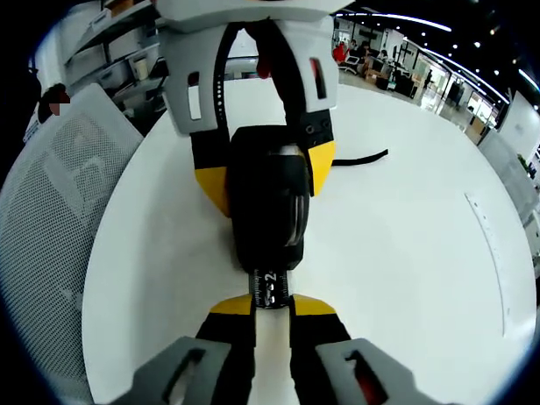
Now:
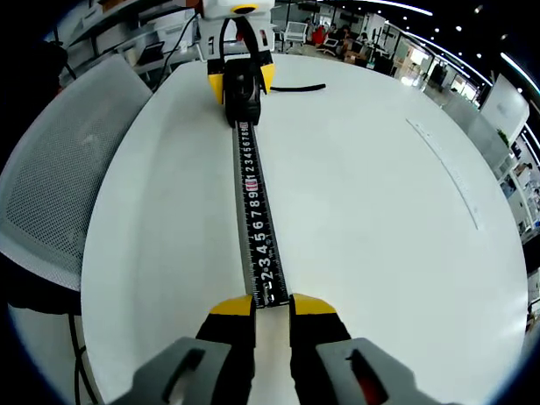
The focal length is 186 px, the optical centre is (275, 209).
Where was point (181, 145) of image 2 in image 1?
[170, 292]
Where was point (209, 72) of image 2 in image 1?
[198, 163]
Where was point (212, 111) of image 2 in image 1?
[216, 212]
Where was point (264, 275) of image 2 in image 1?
moved
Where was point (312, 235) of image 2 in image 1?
out of view
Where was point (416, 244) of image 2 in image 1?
out of view
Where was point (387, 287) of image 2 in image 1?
out of view
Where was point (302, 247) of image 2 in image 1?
out of view
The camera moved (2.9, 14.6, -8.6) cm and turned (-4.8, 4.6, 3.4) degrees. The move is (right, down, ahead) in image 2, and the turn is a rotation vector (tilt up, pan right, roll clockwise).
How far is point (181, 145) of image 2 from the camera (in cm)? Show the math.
Match in image 1: (170, 292)
Lens distortion: too large to triangulate
Depth ≈ 20.7 cm
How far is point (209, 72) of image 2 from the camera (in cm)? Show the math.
Match in image 1: (198, 163)
Lens distortion: too large to triangulate
Depth ≈ 18.2 cm
